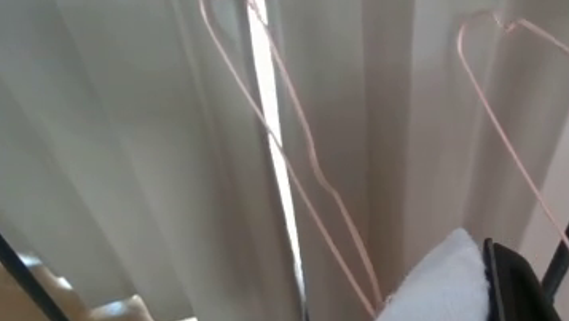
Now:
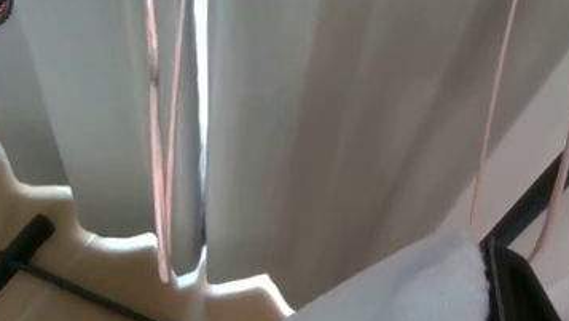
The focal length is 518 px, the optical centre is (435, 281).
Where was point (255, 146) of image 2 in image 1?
[339, 239]
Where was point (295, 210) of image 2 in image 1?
[383, 284]
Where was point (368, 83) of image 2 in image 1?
[421, 158]
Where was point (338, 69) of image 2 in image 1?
[394, 154]
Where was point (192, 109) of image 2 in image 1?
[282, 224]
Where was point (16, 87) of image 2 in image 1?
[146, 247]
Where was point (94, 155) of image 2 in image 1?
[211, 286]
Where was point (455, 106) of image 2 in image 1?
[498, 153]
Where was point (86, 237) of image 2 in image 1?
out of view
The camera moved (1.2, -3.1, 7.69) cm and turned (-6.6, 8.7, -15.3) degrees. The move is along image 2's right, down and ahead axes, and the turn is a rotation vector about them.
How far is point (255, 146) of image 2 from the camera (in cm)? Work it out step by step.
In image 1: (339, 239)
Lens distortion: small
Corrected for the turn = (339, 239) rotated by (6.6, -8.7, 15.3) degrees = (277, 139)
Shift in x = 277 − 255 = 22 px
Pixels from centre = 277 − 435 = -158 px
Depth = (focal length × move right − pixels from centre × move ahead) ÷ shift = (518 × 1.2 − (-158) × 7.69) ÷ 22 = (621.6 − (-1215.02)) ÷ 22 = 1836.62 ÷ 22 = 83.5 cm
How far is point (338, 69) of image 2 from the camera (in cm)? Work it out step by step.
In image 1: (394, 154)
Lens distortion: small
Corrected for the turn = (394, 154) rotated by (6.6, -8.7, 15.3) degrees = (357, 68)
Shift in x = 357 − 338 = 19 px
Pixels from centre = 357 − 435 = -78 px
Depth = (focal length × move right − pixels from centre × move ahead) ÷ shift = (518 × 1.2 − (-78) × 7.69) ÷ 19 = (621.6 − (-599.82)) ÷ 19 = 1221.42 ÷ 19 = 64.3 cm
